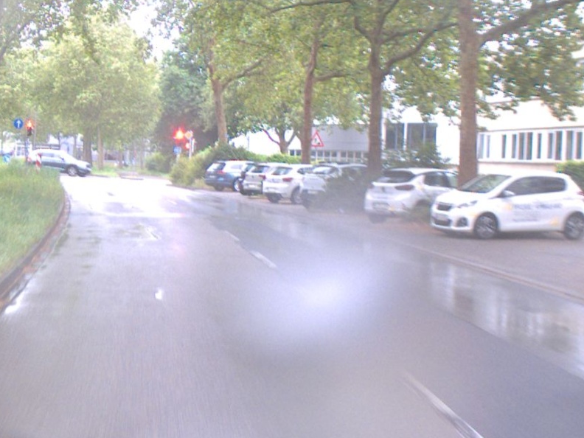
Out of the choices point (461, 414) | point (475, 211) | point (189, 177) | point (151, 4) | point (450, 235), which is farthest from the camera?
point (189, 177)

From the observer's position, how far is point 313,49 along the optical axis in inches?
1917

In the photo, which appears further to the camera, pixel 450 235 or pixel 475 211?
pixel 475 211

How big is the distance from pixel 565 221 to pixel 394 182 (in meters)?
4.81

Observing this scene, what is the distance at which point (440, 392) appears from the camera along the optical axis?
8.28m

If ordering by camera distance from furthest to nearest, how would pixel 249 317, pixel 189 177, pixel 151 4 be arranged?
1. pixel 189 177
2. pixel 151 4
3. pixel 249 317

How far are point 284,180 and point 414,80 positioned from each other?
5.97 meters

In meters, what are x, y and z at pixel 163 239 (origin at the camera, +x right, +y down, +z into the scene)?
(-2.32, 0.34, 21.41)

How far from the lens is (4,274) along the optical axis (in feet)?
43.8

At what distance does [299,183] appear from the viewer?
1771 inches

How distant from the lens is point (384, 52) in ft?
145

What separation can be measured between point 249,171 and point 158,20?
1668cm

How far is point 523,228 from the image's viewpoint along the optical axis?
27.6 m

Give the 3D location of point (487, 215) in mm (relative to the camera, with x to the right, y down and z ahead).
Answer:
(4291, -81, 26608)

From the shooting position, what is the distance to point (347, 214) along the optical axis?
104ft

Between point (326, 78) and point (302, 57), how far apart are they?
2.15 metres

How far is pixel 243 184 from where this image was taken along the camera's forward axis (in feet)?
179

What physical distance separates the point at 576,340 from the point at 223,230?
13.3 meters

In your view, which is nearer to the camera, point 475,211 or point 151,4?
point 475,211

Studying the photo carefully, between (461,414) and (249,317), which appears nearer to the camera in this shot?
(461,414)

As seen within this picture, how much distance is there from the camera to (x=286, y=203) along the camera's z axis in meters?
38.7

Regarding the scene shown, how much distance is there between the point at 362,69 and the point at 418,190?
18.0m

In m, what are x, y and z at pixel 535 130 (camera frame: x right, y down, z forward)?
(11.07, -3.89, 54.97)
